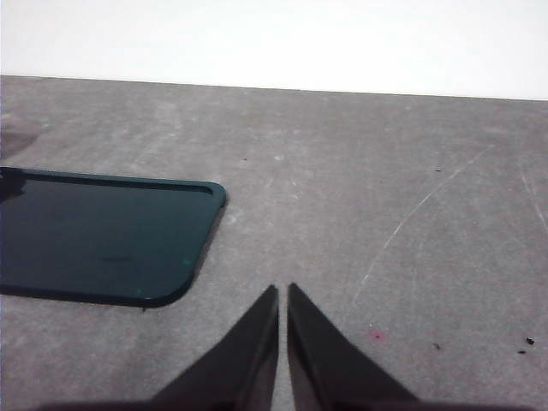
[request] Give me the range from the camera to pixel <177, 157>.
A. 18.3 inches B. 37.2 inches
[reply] A.
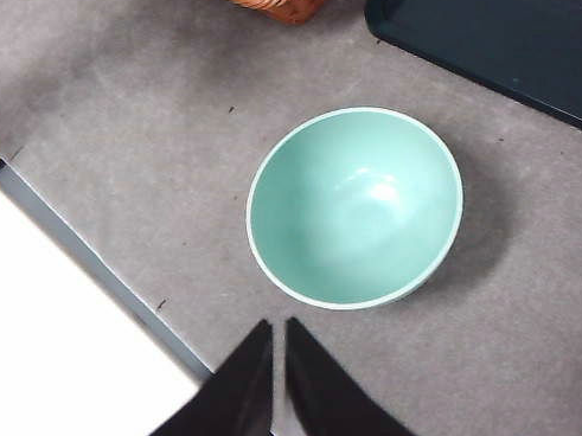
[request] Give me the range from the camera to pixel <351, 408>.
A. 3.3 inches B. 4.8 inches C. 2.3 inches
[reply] A.
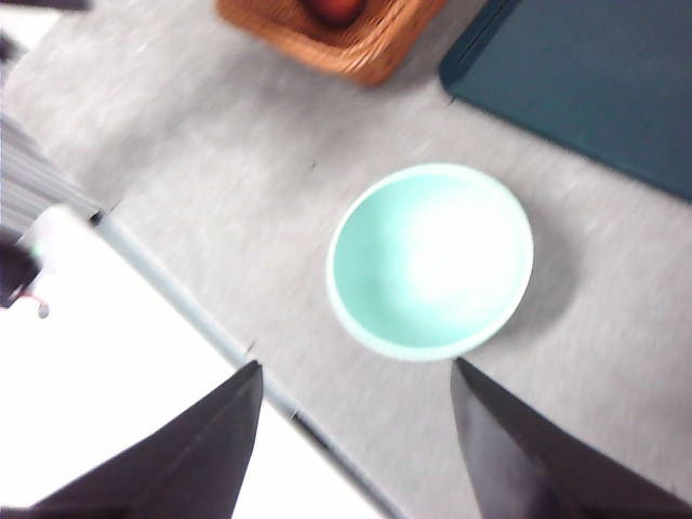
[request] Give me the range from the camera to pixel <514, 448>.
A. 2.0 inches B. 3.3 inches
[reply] B.
